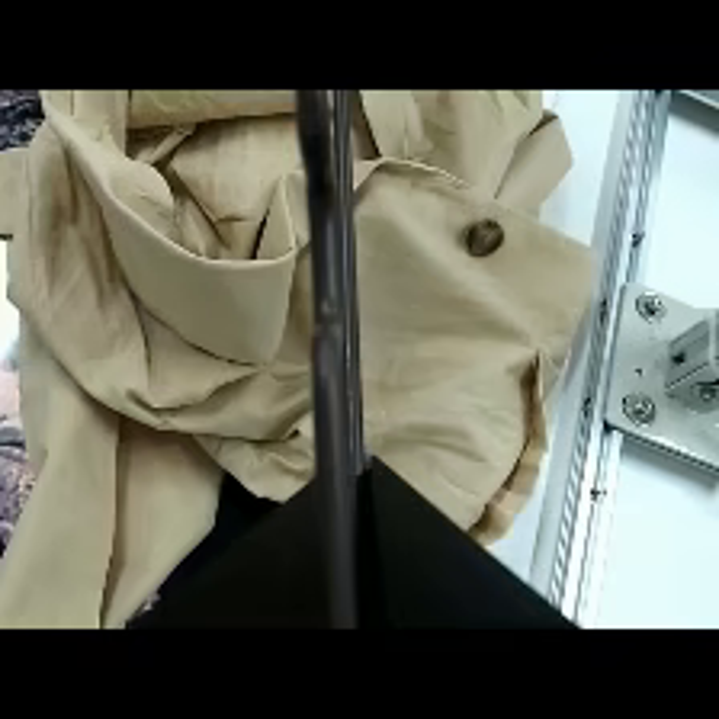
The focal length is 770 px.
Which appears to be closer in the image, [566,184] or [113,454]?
[113,454]

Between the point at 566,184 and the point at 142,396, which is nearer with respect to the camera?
the point at 142,396

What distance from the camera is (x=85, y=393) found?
349 millimetres

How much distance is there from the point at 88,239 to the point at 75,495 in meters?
0.116

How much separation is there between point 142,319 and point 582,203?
0.299 metres

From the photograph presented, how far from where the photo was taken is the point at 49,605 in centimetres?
31.4

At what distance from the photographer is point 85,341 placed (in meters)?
0.344

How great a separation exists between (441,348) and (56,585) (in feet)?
0.666

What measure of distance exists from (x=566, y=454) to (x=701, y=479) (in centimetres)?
8.3

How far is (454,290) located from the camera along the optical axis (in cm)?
38.5

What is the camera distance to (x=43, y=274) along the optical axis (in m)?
0.341

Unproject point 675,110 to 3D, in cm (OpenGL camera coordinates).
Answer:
(24.6, 18.9, -55.7)

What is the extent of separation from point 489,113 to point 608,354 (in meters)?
0.154

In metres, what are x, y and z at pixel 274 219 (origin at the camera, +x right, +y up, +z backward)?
(-0.028, 0.070, -0.352)

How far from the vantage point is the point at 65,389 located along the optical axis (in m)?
0.346

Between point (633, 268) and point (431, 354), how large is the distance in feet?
0.623

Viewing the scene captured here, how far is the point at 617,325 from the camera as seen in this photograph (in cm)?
45.9

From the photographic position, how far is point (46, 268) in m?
0.342

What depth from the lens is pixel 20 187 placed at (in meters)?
0.359

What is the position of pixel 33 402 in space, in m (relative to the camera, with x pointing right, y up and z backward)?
(-0.137, -0.014, -0.351)

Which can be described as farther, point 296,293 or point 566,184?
point 566,184
